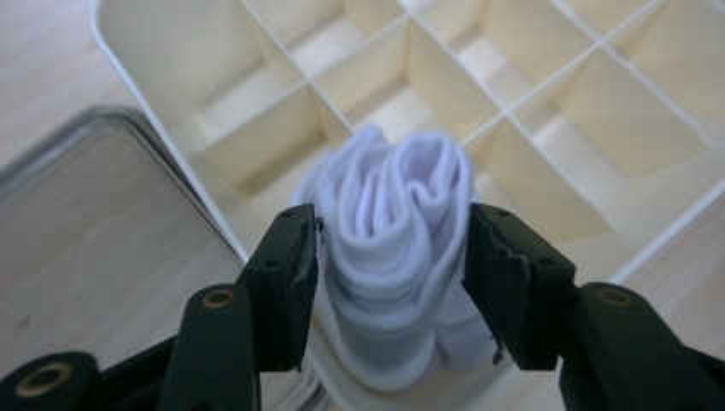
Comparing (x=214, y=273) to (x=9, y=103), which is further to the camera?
(x=9, y=103)

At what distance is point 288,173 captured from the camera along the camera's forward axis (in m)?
0.198

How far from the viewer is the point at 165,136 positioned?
12.2 centimetres

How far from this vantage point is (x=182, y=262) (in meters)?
0.190

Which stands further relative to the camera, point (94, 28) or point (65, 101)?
point (65, 101)

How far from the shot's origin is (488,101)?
159mm

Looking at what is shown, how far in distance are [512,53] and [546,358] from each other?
0.598 feet

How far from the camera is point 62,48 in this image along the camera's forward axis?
0.224m

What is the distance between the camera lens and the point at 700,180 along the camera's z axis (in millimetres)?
137

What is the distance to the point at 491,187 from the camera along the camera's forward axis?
195 millimetres

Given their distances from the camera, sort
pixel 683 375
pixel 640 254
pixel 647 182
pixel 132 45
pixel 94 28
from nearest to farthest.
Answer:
1. pixel 683 375
2. pixel 640 254
3. pixel 94 28
4. pixel 132 45
5. pixel 647 182

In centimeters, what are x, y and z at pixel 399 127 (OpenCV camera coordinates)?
(2.0, -4.3, 20.4)

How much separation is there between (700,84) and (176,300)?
28.8 cm

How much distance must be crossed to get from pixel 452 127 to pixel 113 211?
0.187 metres

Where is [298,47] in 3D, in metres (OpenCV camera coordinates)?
(-0.037, -0.092, 0.215)

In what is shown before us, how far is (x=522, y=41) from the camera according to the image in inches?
7.70

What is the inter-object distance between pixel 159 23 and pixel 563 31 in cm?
18.3

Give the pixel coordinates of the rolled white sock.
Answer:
[402,257]
